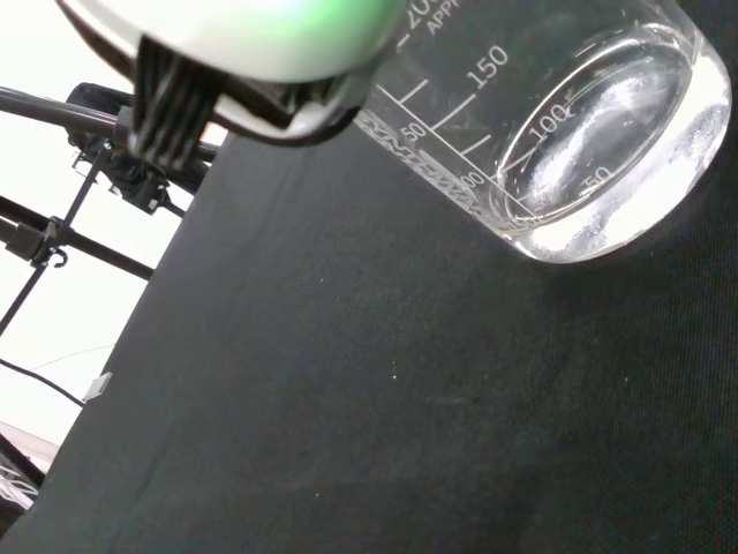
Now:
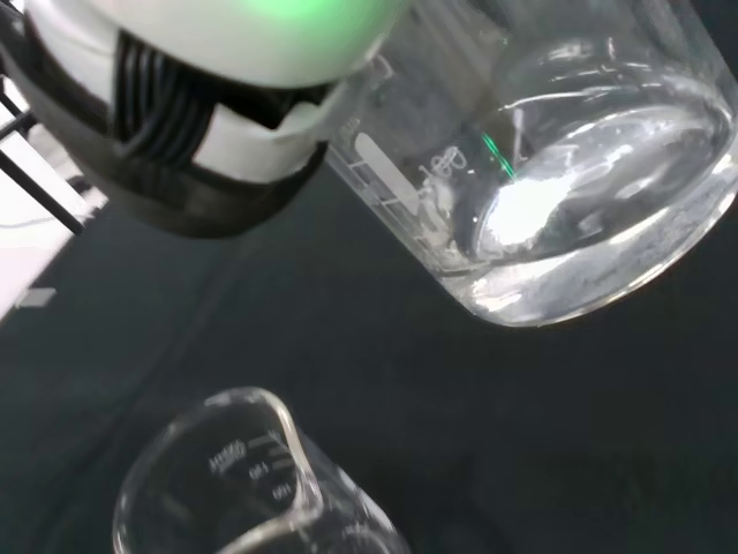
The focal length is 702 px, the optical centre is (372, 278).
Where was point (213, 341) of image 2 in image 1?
[212, 391]
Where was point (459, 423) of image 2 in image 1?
[483, 442]
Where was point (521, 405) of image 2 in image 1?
[586, 380]
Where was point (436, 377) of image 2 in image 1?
[447, 367]
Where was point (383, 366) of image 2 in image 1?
[379, 369]
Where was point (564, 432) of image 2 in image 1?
[676, 417]
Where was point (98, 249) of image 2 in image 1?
[144, 316]
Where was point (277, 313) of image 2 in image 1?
[272, 331]
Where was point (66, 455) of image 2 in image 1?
out of view
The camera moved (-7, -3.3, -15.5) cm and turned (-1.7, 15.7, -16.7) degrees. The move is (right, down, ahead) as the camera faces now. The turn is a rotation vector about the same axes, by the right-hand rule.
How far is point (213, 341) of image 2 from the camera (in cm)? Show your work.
Match in image 1: (212, 391)
Lens distortion: small
Without the rotation = (212, 391) rotated by (1.7, -15.7, 16.7) degrees = (-33, 295)
Parallax in x = -33 - 213 = -246 px
Pixels from centre = -33 - 372 = -405 px
Depth = (focal length × move right - pixels from centre × move ahead) / parallax = (702 × (-7) - (-405) × (-15.5)) / (-246) = (-4914 - 6277.5) / (-246) = -11191.5 / (-246) = 45.5 cm
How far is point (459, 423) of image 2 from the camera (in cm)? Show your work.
Match in image 1: (483, 442)
Lens distortion: small
Without the rotation = (483, 442) rotated by (1.7, -15.7, 16.7) degrees = (243, 418)
Parallax in x = 243 - 459 = -216 px
Pixels from centre = 243 - 372 = -129 px
Depth = (focal length × move right - pixels from centre × move ahead) / parallax = (702 × (-7) - (-129) × (-15.5)) / (-216) = (-4914 - 1999.5) / (-216) = -6913.5 / (-216) = 32.0 cm
